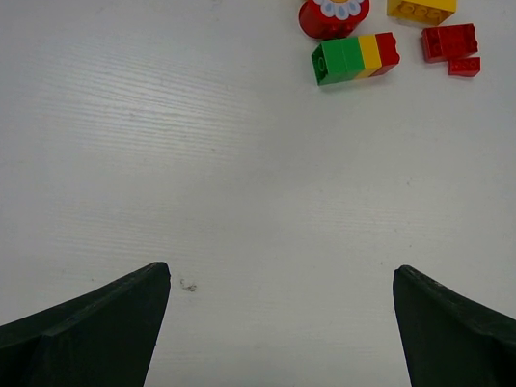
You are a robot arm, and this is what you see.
**Question:** Swiping the yellow brick at (367, 41) toward the gripper: left or right, from the camera's view?
[A] right
[B] left
**Answer:** B

**Question:** Should a person facing the camera turn right to look at the green brick at (355, 64)?
[A] yes
[B] no
**Answer:** B

**Question:** The green brick at (355, 64) would end up on which side, left or right, if the picture were turned through 180°?
[A] left
[B] right
**Answer:** A

